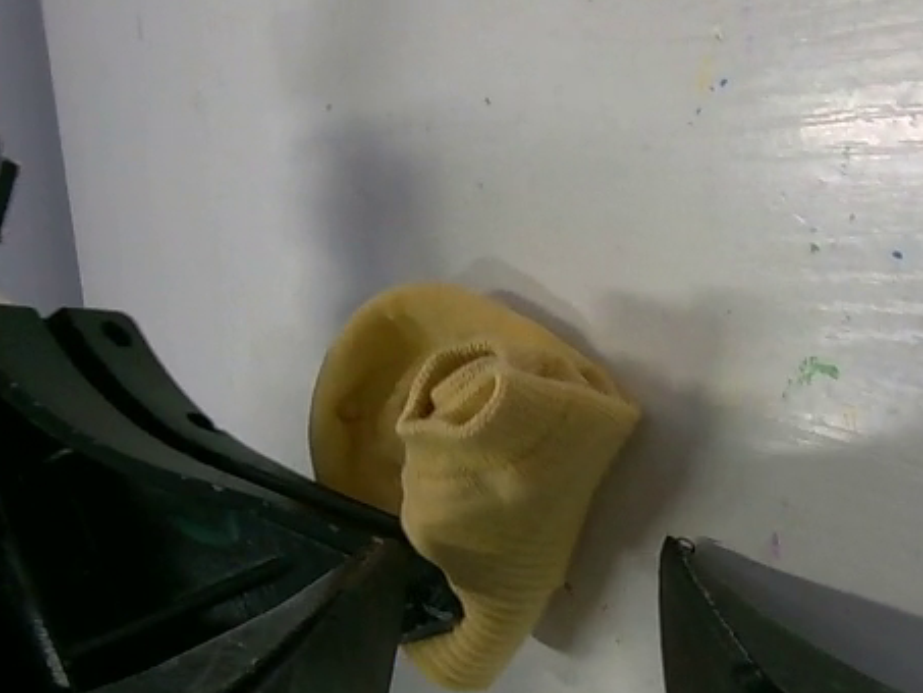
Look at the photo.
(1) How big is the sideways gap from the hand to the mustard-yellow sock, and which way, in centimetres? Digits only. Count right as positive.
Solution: -0.8
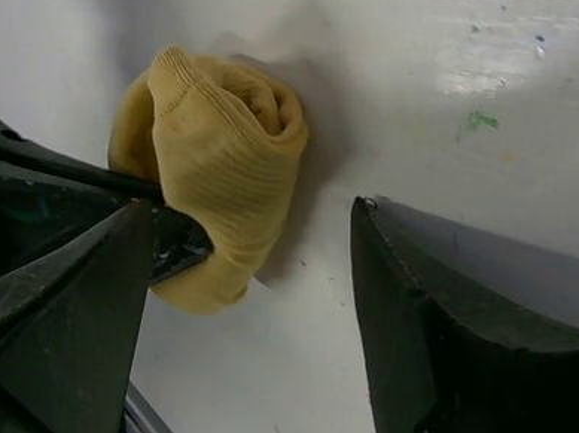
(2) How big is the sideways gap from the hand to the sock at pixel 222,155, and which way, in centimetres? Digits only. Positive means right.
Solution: -0.7
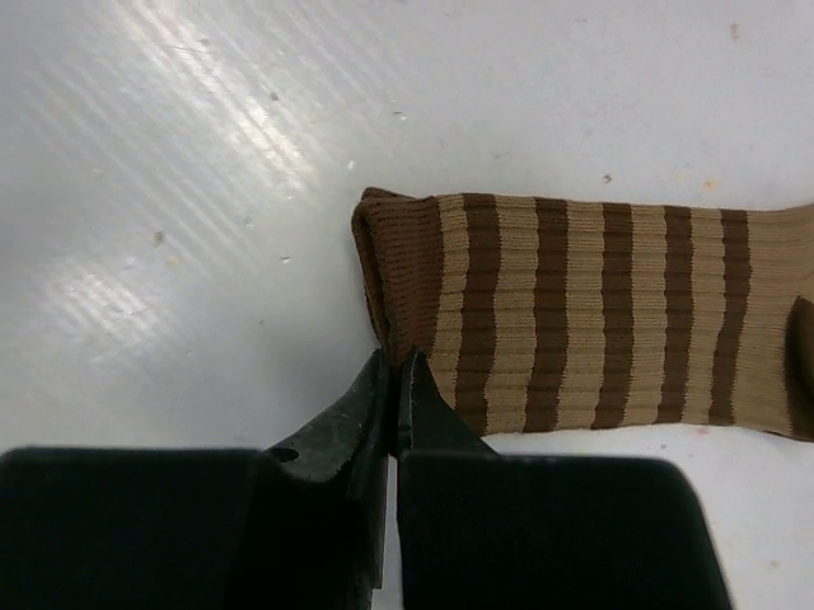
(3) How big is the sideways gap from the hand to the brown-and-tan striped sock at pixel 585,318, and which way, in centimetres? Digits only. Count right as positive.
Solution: 6.1
